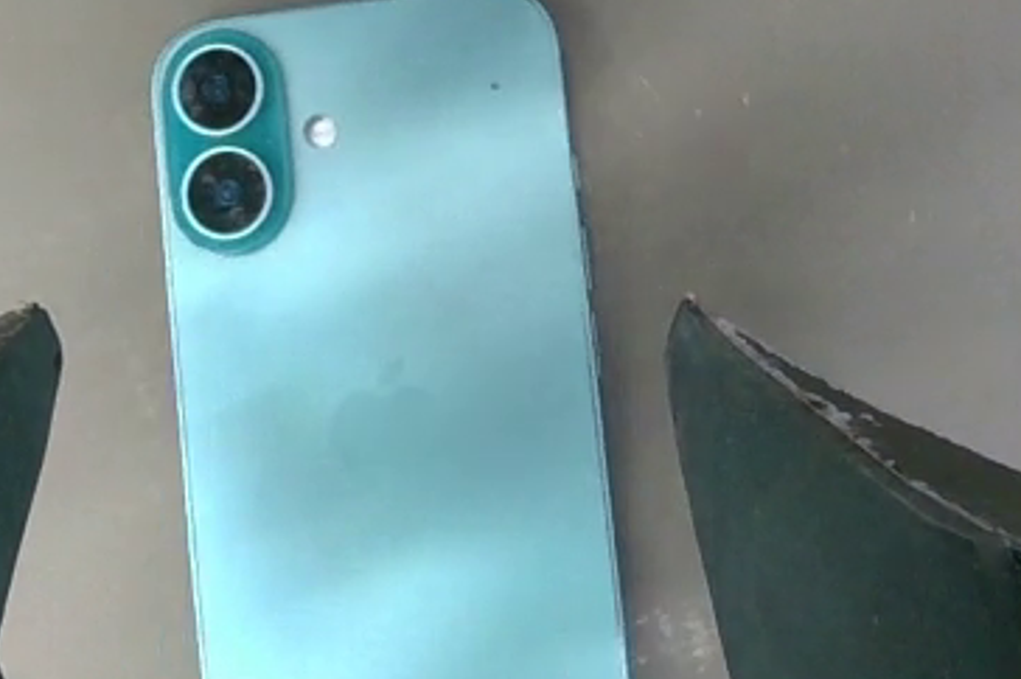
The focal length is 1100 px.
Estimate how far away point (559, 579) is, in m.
0.182
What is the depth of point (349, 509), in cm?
18.8
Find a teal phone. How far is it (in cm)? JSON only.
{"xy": [410, 638], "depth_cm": 18.6}
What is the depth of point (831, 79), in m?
0.182
